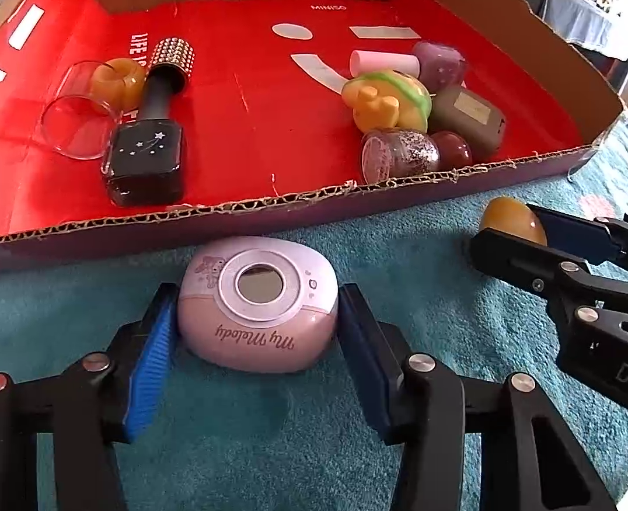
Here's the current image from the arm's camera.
Depth comparison between the spot at pixel (382,476) and the black nail polish bottle near (145,155): which is farther?
Answer: The black nail polish bottle near (145,155)
Is the cardboard tray near (235,219) nearer to the point the photo was taken from than the spot at pixel (510,241)? Yes or no?
Answer: Yes
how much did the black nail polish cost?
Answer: can't tell from the photo
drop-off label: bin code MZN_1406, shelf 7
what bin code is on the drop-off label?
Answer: the bin code is MZN_1406.
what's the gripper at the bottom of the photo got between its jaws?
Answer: it's got a rounded pink my melody gadget between its jaws.
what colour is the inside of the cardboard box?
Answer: mostly bright red
